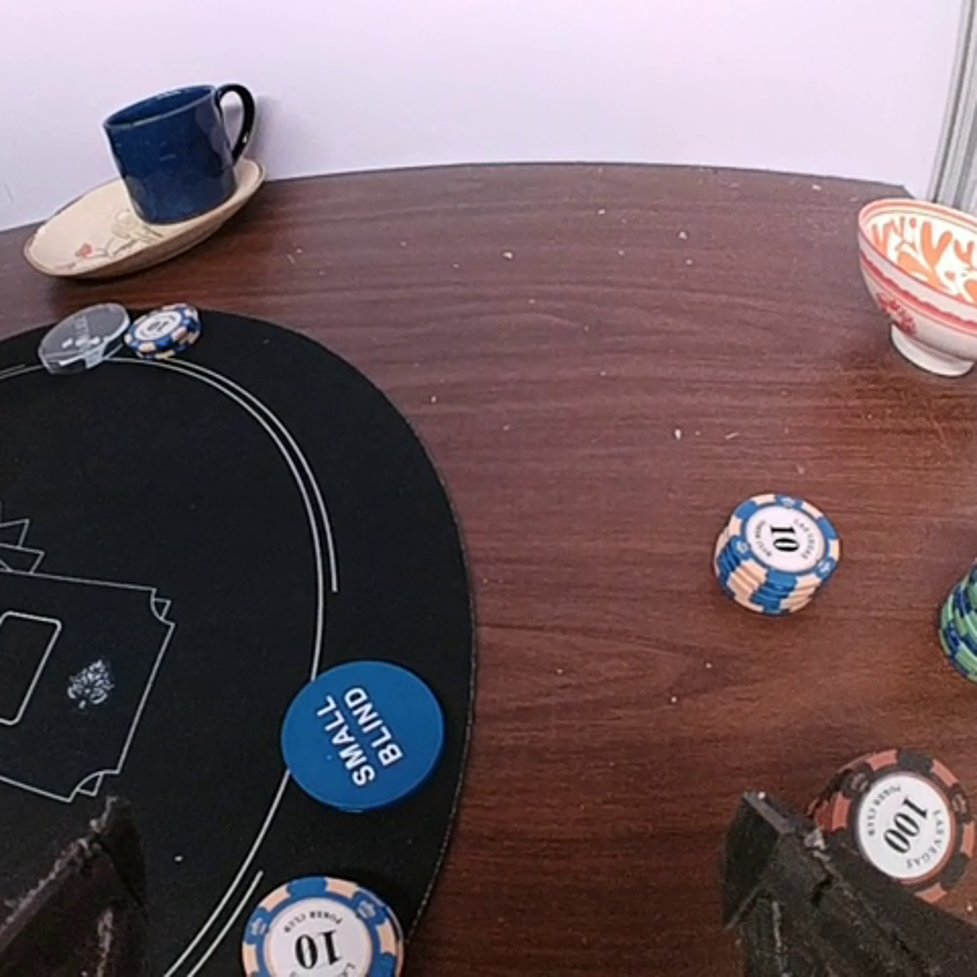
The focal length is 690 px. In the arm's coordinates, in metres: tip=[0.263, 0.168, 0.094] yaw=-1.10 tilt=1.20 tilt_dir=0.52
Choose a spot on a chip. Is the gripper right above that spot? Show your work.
Chip: at (322, 925)
Going straight down, the gripper lands at: (483, 929)
Error right in the picture ≈ -0.039 m
Error up in the picture ≈ 0.000 m
Picture right, in the arm's axes = (cos(yaw), sin(yaw)) = (cos(-1.10), sin(-1.10)) = (0.454, -0.891)
Picture up, in the arm's axes = (-sin(yaw), cos(yaw)) = (0.891, 0.454)
Move = error right · picture right + error up · picture up = -0.039 · (0.454, -0.891) + 0.000 · (0.891, 0.454) = (-0.018, 0.035) m
Target = tip + move = (0.263, 0.168) + (-0.018, 0.035) = (0.245, 0.203) m
Length of the move = √((-0.018)² + 0.035²) = 0.039 m
Lined up (within 0.02 m)? 0.039 ≥ 0.02, so no
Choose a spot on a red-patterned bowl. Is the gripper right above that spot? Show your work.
Red-patterned bowl: at (959, 300)
Going straight down, the gripper lands at: (483, 929)
Error right in the picture ≈ 0.222 m
Error up in the picture ≈ 0.188 m
Picture right, in the arm's axes = (cos(yaw), sin(yaw)) = (cos(-1.10), sin(-1.10)) = (0.454, -0.891)
Picture up, in the arm's axes = (-sin(yaw), cos(yaw)) = (0.891, 0.454)
Move = error right · picture right + error up · picture up = 0.222 · (0.454, -0.891) + 0.188 · (0.891, 0.454) = (0.268, -0.112) m
Target = tip + move = (0.263, 0.168) + (0.268, -0.112) = (0.531, 0.056) m
Length of the move = √(0.268² + (-0.112)²) = 0.290 m
Lined up (within 0.02 m)? 0.290 ≥ 0.02, so no
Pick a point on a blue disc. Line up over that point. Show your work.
Blue disc: at (363, 737)
Going straight down, the gripper lands at: (483, 929)
Error right in the picture ≈ -0.033 m
Error up in the picture ≈ 0.057 m
Picture right, in the arm's axes = (cos(yaw), sin(yaw)) = (cos(-1.10), sin(-1.10)) = (0.454, -0.891)
Picture up, in the arm's axes = (-sin(yaw), cos(yaw)) = (0.891, 0.454)
Move = error right · picture right + error up · picture up = -0.033 · (0.454, -0.891) + 0.057 · (0.891, 0.454) = (0.036, 0.055) m
Target = tip + move = (0.263, 0.168) + (0.036, 0.055) = (0.299, 0.223) m
Length of the move = √(0.036² + 0.055²) = 0.066 m
Lined up before the move (within 0.02 m)? 0.066 ≥ 0.02, so no
